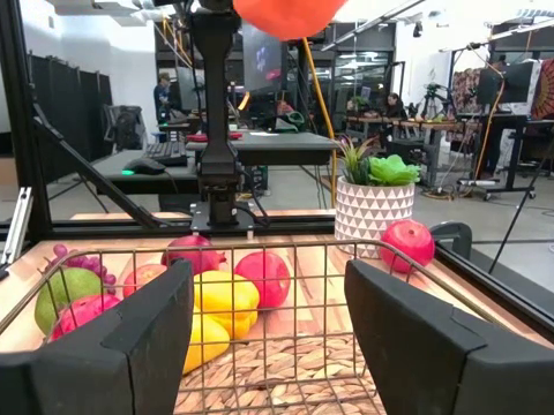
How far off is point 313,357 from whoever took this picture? ~374 millimetres
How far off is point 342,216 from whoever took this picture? ~672 millimetres
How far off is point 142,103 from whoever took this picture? ~5101 millimetres
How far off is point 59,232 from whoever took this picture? ~698 millimetres
